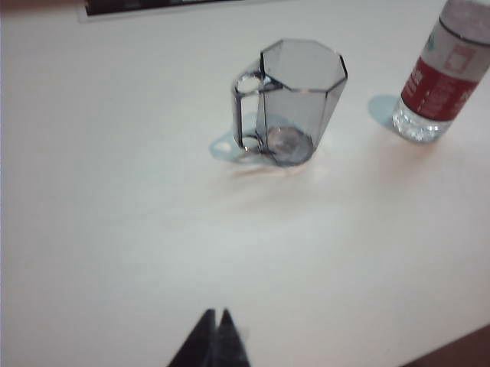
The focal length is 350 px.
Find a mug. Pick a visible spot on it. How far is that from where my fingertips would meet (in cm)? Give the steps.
Where the fingertips would meet: pixel (217, 323), depth: about 9.5 cm
Mug: pixel (295, 100), depth: about 30.4 cm
Ahead = object depth - fingertip depth = 30.4 - 9.5 = 20.9 cm
Right of the fingertips: about 4.7 cm
Down from the fingertips: about -11.2 cm
Straight-line distance = sqrt(ahead^2 + right^2 + down^2) = sqrt(20.9^2 + 4.7^2 + (-11.2)^2) = 24.2 cm
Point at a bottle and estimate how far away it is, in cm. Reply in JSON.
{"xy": [445, 72], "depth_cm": 34.5}
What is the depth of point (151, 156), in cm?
37.1
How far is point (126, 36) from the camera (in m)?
0.504
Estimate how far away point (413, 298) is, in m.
0.298
